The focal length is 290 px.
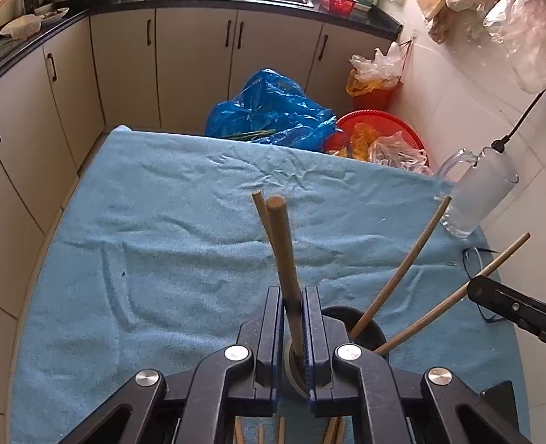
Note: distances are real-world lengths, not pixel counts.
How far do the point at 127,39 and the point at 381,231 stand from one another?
134.3cm

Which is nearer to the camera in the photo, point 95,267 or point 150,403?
point 150,403

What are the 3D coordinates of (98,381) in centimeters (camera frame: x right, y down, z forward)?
(-18.3, 16.3, 22.8)

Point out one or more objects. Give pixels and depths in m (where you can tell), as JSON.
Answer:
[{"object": "holder", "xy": [367, 331], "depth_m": 0.223}, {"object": "chopstick", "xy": [281, 255]}]

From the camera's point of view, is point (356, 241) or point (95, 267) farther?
point (356, 241)

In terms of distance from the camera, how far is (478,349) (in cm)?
31.0

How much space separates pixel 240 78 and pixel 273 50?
0.21m

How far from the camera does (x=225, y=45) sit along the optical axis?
1100 millimetres

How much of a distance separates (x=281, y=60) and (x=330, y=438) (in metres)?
1.32

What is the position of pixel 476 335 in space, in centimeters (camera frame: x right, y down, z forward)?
(29.1, 16.7, 32.3)

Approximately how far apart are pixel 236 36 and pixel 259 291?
1154 millimetres

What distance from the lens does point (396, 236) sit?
408mm

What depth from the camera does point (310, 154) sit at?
18.90 inches

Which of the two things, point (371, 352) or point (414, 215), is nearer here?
point (371, 352)

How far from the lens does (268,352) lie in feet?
0.27

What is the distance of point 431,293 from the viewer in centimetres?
35.8

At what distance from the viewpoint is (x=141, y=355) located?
0.26 meters

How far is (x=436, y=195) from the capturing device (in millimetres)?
480
